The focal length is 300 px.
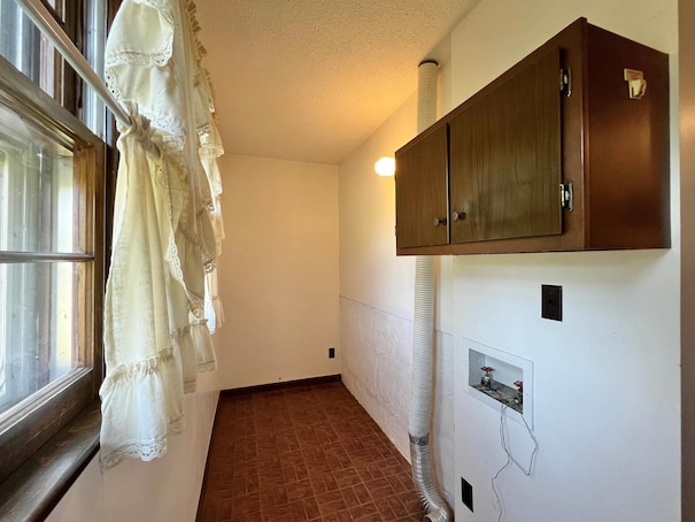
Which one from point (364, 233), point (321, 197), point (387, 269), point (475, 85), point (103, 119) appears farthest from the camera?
point (321, 197)

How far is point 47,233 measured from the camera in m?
0.71

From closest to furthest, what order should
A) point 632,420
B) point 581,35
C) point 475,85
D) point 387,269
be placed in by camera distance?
point 581,35 < point 632,420 < point 475,85 < point 387,269

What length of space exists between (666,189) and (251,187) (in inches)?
120

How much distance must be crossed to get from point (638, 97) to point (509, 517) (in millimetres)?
1437

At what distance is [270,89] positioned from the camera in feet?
6.05

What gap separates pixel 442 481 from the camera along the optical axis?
1639mm

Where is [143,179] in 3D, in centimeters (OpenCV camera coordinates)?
(-45, -18, 66)

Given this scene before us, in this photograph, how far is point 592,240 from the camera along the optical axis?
0.62 metres

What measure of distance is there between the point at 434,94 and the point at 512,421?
1.62 metres

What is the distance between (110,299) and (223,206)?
8.47 feet

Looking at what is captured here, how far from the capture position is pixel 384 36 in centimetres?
140

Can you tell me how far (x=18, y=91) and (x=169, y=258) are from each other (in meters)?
0.41

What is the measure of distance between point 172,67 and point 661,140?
1.18 m

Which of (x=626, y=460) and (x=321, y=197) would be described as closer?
(x=626, y=460)

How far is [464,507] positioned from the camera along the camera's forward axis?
4.47ft

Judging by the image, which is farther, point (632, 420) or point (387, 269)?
point (387, 269)

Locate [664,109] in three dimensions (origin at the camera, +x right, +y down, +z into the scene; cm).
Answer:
(76, -36, 70)

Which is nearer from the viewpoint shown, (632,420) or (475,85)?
(632,420)

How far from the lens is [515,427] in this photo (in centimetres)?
110

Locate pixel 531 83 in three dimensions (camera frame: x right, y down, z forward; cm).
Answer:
(46, -45, 74)

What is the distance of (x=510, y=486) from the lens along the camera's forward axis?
1121mm

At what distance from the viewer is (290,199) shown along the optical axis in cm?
323
